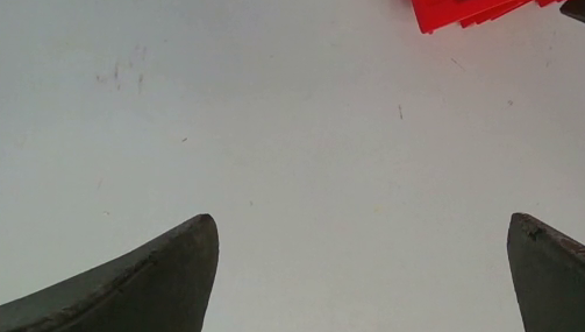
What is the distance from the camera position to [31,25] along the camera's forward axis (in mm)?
303

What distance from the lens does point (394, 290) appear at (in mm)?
350

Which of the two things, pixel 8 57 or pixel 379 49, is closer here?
pixel 8 57

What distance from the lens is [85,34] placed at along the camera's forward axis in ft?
1.016

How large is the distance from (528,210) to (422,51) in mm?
157

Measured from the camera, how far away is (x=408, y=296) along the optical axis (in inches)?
13.87

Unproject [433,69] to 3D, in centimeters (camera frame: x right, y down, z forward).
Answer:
(10.9, -7.5, 37.5)

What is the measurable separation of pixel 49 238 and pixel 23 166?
42mm

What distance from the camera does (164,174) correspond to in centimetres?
31.5

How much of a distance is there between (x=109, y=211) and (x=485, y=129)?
27.5 centimetres

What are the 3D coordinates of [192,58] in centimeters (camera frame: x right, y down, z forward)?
(-6.1, -6.7, 32.5)

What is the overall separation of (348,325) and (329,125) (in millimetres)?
138

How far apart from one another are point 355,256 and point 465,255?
92 millimetres

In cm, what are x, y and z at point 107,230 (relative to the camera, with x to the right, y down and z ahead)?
(-10.4, 3.7, 30.4)

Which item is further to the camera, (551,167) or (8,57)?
(551,167)

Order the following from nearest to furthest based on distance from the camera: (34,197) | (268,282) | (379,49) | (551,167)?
1. (34,197)
2. (268,282)
3. (379,49)
4. (551,167)

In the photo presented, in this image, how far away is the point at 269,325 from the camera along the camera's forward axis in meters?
0.324

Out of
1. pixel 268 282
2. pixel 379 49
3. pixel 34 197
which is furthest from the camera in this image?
pixel 379 49

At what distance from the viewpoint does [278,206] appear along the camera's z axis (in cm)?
33.2

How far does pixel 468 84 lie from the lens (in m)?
0.382

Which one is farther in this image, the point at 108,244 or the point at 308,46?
the point at 308,46

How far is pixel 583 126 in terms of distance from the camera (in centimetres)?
41.4

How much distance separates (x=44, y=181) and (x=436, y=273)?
10.25 inches
